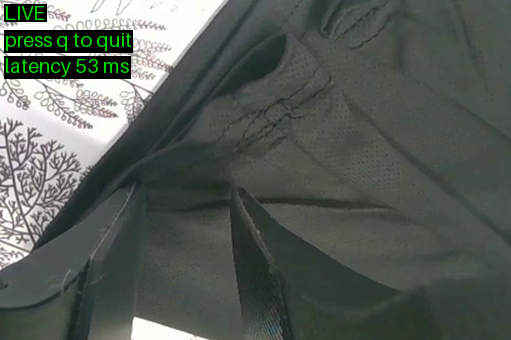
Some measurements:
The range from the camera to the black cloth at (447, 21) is fourteen centimetres.
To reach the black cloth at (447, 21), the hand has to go right.
